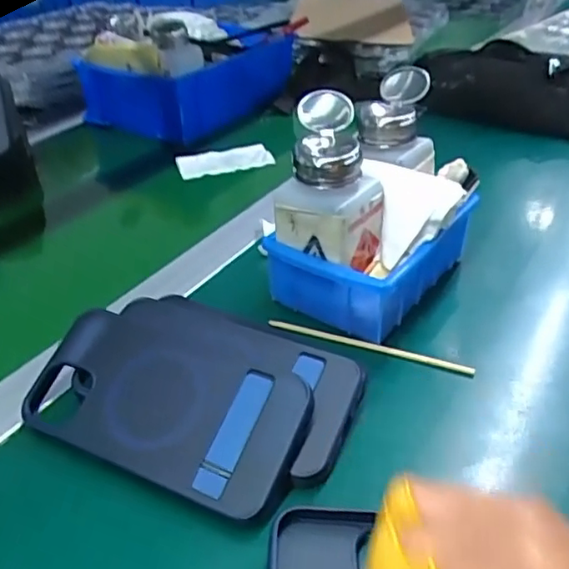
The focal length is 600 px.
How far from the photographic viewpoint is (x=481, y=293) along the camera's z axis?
42.5 cm

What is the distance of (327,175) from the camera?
34.3 centimetres

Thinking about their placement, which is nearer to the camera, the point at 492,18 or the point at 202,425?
the point at 202,425

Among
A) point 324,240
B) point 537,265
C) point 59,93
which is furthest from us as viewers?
point 59,93

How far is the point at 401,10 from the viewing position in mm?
1090

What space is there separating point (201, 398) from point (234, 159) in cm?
36.5

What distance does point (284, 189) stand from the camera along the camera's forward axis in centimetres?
35.4

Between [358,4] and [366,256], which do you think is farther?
[358,4]

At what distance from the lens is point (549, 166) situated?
588mm

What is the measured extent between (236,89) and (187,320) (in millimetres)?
427

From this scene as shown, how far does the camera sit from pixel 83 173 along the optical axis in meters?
0.742

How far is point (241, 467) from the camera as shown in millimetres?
279

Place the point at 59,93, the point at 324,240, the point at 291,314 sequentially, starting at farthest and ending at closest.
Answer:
the point at 59,93 → the point at 291,314 → the point at 324,240

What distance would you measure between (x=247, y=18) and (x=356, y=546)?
38.50 inches

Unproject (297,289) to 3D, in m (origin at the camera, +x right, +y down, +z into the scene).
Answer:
(0.008, 0.003, 0.384)

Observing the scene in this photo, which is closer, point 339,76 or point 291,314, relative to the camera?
point 291,314

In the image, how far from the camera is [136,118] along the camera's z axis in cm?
67.4

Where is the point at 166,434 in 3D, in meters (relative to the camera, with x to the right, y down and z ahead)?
(-0.058, 0.073, 0.294)

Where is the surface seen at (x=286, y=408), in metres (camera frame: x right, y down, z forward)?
(0.001, 0.060, 0.291)

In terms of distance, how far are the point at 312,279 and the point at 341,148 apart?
7.9 centimetres

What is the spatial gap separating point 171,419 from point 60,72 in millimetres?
529

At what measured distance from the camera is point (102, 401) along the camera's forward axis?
0.311 m

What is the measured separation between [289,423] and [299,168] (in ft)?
0.490
